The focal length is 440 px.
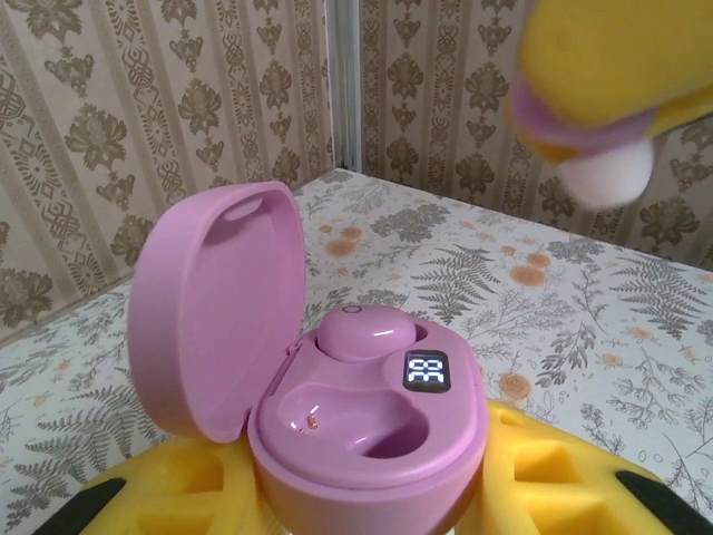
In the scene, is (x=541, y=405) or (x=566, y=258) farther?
(x=566, y=258)

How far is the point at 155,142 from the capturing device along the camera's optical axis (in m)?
0.545

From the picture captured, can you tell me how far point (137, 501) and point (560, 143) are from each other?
0.079 metres

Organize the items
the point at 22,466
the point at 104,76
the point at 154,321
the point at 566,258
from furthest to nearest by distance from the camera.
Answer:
the point at 566,258, the point at 104,76, the point at 22,466, the point at 154,321

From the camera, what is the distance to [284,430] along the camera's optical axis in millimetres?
71

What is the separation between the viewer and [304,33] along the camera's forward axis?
2.242 feet

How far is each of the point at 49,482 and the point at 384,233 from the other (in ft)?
1.462

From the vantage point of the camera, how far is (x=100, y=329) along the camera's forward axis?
0.461 meters

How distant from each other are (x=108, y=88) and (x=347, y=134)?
0.422 metres

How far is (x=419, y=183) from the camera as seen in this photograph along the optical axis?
79.8 cm

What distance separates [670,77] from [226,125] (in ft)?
2.117

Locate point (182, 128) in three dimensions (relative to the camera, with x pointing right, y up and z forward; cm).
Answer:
(-23.5, 18.4, 57.0)

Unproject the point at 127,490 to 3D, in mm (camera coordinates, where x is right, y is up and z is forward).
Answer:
(-35, -34, 65)

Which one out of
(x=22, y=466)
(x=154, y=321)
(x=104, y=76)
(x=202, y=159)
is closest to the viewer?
(x=154, y=321)

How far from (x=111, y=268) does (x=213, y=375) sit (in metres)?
0.556

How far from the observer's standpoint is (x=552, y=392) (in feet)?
1.260

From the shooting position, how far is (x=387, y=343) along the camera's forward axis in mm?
90

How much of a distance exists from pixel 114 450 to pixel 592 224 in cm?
65.6

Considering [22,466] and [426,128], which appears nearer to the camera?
[22,466]

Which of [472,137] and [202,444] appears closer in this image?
[202,444]

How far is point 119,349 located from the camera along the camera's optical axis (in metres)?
0.437

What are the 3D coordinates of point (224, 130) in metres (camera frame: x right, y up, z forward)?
(-0.196, 0.198, 0.625)

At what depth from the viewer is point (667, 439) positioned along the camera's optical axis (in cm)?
34.4
